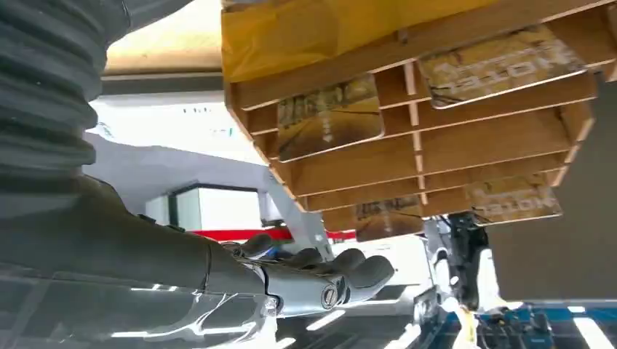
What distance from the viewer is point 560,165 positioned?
22.6 centimetres

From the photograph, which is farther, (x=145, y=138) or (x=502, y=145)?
(x=145, y=138)

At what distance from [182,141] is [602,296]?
1.363 feet

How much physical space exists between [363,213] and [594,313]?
265.13 inches

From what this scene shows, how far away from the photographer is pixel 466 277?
6.378 feet

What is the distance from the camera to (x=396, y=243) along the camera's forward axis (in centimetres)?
707.7

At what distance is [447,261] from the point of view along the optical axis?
1950mm

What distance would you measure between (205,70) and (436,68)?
191 millimetres

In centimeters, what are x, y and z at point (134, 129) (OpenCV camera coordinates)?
(-15.6, -4.2, 28.1)

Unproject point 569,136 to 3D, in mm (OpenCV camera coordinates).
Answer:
(179, -28, 214)

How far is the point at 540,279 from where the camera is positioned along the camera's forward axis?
0.30 meters

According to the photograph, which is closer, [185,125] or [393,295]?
[185,125]

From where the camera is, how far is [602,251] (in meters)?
0.28

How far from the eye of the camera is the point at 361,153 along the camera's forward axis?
10.08 inches

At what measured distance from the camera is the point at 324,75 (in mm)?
171

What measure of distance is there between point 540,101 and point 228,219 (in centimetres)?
383.6

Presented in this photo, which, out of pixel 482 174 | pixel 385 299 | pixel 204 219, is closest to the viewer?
pixel 482 174

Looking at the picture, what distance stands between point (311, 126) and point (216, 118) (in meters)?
0.15

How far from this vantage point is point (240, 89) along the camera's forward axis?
19.0 cm

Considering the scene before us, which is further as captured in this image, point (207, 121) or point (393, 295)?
point (393, 295)

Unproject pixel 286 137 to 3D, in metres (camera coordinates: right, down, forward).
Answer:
(-0.012, -0.021, 0.168)

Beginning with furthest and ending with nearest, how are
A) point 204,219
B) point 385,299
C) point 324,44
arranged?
1. point 385,299
2. point 204,219
3. point 324,44

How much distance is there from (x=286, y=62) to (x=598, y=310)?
7086 millimetres
